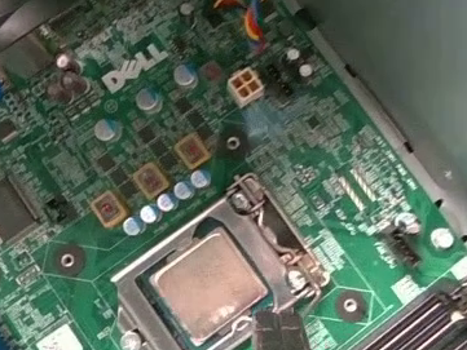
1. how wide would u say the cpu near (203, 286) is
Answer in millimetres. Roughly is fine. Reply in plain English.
Width-wise, the cpu near (203, 286) comes in at 33mm.
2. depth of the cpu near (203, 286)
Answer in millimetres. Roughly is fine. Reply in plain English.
The cpu near (203, 286) lies at roughly 185mm from the camera.
